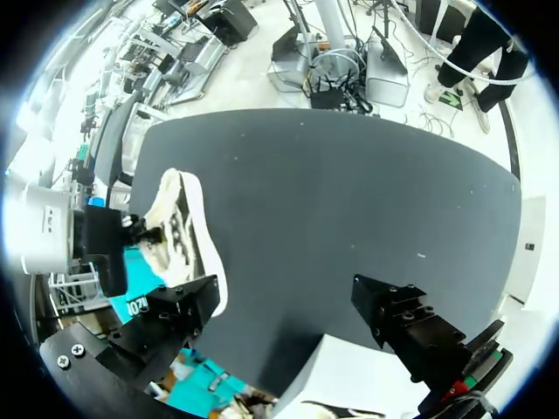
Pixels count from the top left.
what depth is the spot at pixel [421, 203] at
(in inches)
9 inches.
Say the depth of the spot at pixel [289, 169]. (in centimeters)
31 centimeters.
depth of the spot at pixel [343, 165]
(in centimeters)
28 centimeters.
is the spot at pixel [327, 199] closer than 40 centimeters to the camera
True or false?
True.
